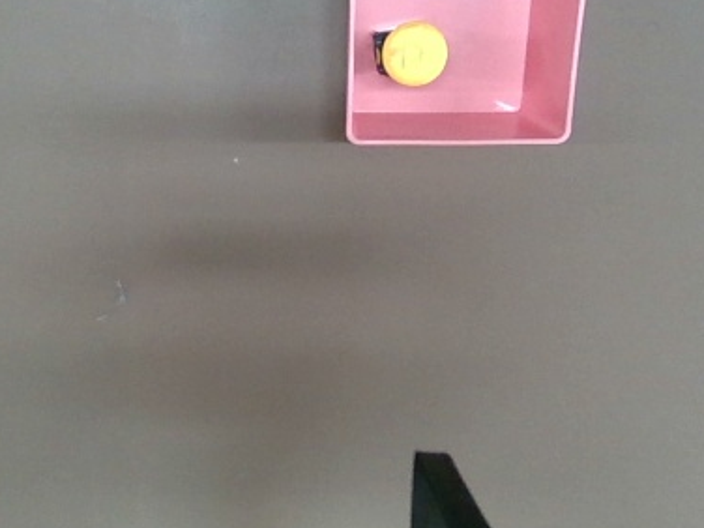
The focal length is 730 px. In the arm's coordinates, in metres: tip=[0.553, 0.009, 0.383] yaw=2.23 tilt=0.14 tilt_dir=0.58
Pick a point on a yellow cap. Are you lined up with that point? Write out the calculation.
Yellow cap: pixel (412, 49)
Going straight down, the gripper lands at: (239, 155)
Offset right in the image ~ 0.106 m
Offset up in the image ~ 0.080 m
Image right, in the arm's axes = (cos(yaw), sin(yaw)) = (cos(2.23), sin(2.23)) = (-0.612, 0.790)
Image up, in the arm's axes = (-sin(yaw), cos(yaw)) = (-0.790, -0.612)
Move = offset right * image right + offset up * image up = 0.106 * (-0.612, 0.790) + 0.080 * (-0.790, -0.612) = (-0.128, 0.035) m
New position = tip + move = (0.553, 0.009) + (-0.128, 0.035) = (0.425, 0.044) m
Distance to move = sqrt((-0.128)**2 + 0.035**2) = 0.133 m
Lined up (within 0.02 m)? 0.133 >= 0.02, so no
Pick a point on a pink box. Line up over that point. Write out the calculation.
Pink box: pixel (508, 21)
Going straight down, the gripper lands at: (239, 155)
Offset right in the image ~ 0.192 m
Offset up in the image ~ 0.096 m
Image right, in the arm's axes = (cos(yaw), sin(yaw)) = (cos(2.23), sin(2.23)) = (-0.612, 0.790)
Image up, in the arm's axes = (-sin(yaw), cos(yaw)) = (-0.790, -0.612)
Move = offset right * image right + offset up * image up = 0.192 * (-0.612, 0.790) + 0.096 * (-0.790, -0.612) = (-0.193, 0.093) m
New position = tip + move = (0.553, 0.009) + (-0.193, 0.093) = (0.360, 0.102) m
Distance to move = sqrt((-0.193)**2 + 0.093**2) = 0.214 m
Lined up before the move (within 0.02 m)? 0.214 >= 0.02, so no
